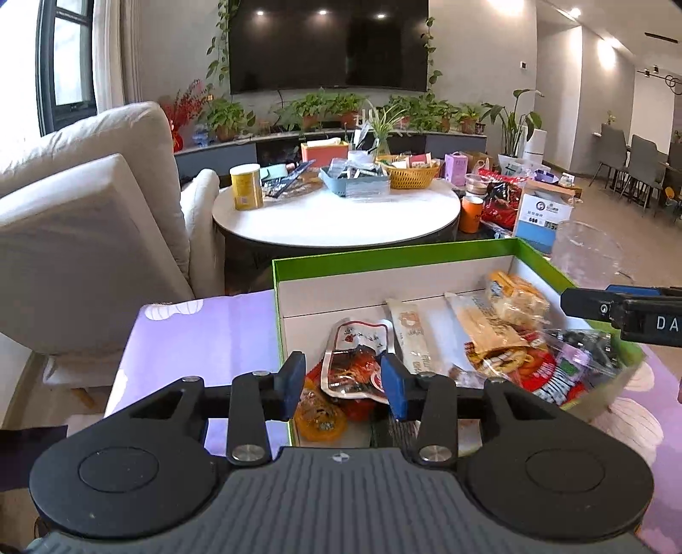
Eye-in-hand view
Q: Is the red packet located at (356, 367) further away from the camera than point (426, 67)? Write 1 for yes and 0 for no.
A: 0
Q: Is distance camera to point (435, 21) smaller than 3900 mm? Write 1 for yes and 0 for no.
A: 1
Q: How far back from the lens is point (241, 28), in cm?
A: 161.9 cm.
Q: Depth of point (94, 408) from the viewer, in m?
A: 0.695 m.
